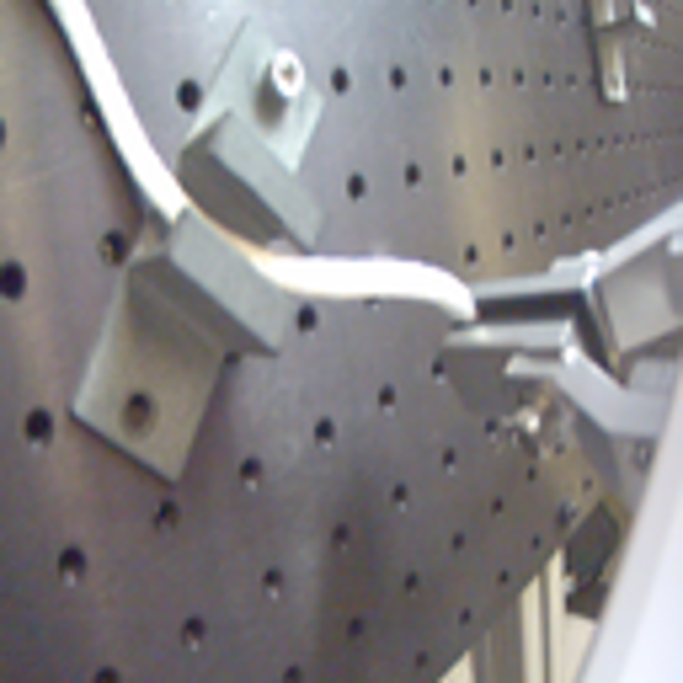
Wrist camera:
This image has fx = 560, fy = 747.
| farther from camera (the point at (72, 141) vs the point at (520, 605)) | the point at (520, 605) |
| the point at (72, 141) → the point at (397, 306) length | 11 centimetres |
| the point at (114, 82) z distance from camera | 12 centimetres |
| which nearer the point at (226, 642) or the point at (397, 306) | the point at (226, 642) |
| the point at (621, 173) camera distance | 29 centimetres |
